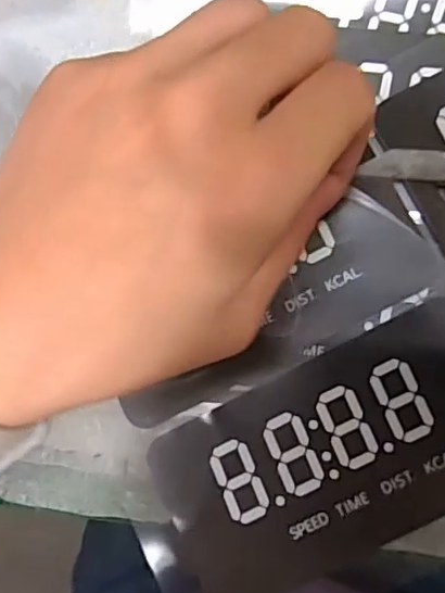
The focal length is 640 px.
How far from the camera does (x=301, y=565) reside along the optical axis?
0.205m

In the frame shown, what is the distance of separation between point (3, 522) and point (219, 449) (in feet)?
3.174

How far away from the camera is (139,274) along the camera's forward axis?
0.143m

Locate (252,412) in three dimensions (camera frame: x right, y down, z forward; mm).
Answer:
(10, 37, 210)

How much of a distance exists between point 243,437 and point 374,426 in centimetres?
4.2

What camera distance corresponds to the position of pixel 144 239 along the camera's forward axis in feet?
0.465

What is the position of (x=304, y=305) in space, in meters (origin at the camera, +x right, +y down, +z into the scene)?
(0.027, 0.003, 0.209)

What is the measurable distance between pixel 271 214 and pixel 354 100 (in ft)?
0.135

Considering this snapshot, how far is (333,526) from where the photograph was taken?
0.205 metres

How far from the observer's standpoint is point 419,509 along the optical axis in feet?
0.666

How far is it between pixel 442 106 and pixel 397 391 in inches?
3.64

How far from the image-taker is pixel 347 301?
0.680ft

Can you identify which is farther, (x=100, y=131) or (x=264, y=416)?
(x=264, y=416)

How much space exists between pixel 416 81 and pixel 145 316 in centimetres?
12.6

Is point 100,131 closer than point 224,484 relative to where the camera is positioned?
Yes

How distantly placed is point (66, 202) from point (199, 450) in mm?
101

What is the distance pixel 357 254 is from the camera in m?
0.206

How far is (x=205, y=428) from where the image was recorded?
8.30 inches

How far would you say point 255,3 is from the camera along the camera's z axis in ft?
0.559

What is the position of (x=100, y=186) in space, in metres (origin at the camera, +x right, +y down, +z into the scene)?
(-0.028, -0.026, 0.144)
